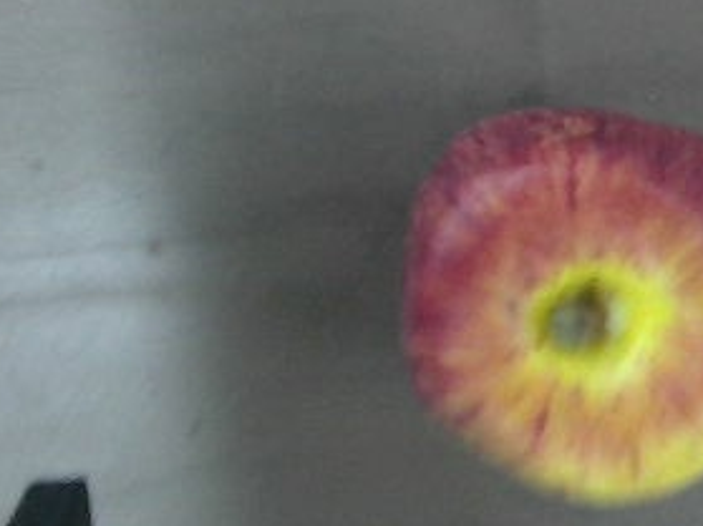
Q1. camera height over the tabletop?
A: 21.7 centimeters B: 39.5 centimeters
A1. A

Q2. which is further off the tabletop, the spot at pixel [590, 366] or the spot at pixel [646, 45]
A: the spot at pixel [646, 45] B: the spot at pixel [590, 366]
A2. B

